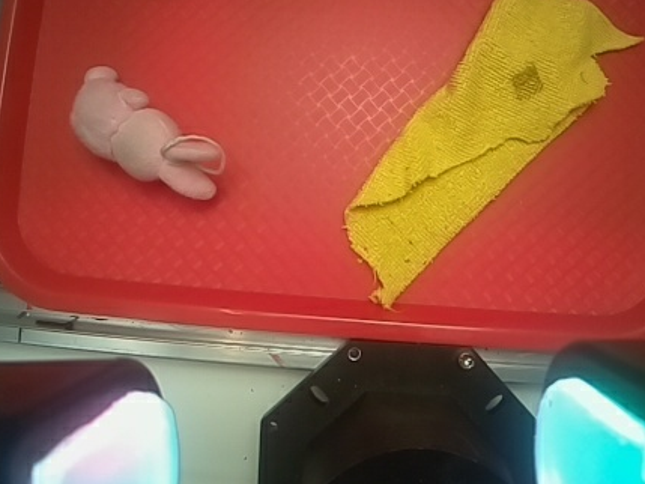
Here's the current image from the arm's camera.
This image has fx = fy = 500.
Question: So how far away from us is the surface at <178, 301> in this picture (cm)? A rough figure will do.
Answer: roughly 28 cm

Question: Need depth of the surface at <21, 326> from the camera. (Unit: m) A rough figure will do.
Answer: roughly 0.30 m

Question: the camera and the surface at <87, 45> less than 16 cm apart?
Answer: no

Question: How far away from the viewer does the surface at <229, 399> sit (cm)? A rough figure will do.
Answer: roughly 30 cm

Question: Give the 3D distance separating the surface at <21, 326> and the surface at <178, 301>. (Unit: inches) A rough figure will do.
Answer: roughly 4 in

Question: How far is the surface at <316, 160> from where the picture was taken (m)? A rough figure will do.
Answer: roughly 0.29 m

